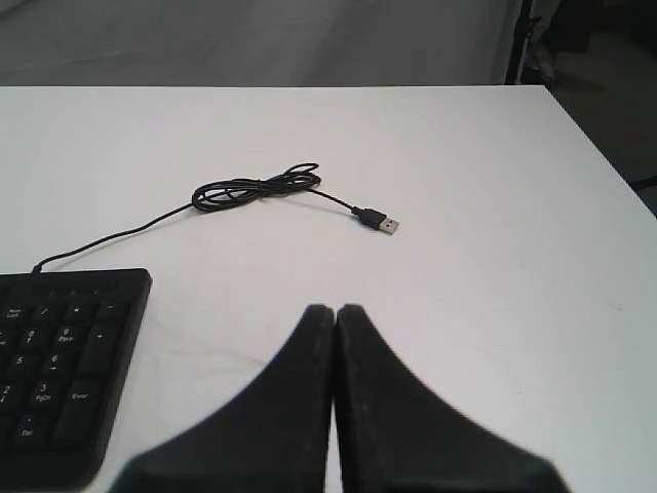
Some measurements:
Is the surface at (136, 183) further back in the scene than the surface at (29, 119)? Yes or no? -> no
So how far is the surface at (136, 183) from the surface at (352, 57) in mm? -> 728mm
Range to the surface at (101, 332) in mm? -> 303mm
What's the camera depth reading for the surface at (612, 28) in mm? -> 2871mm
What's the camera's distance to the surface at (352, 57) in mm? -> 1082mm
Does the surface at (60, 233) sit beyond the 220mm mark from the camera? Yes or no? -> yes
